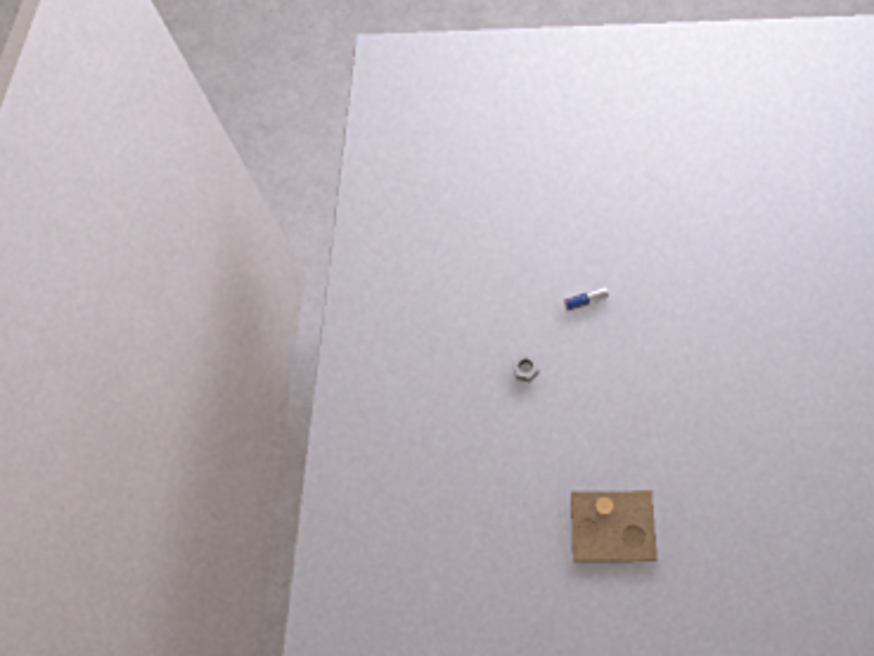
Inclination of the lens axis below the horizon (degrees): 64
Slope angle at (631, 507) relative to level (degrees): 0
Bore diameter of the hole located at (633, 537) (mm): 24
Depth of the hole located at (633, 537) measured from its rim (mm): 6
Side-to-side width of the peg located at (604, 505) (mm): 17
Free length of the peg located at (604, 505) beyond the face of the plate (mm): 7
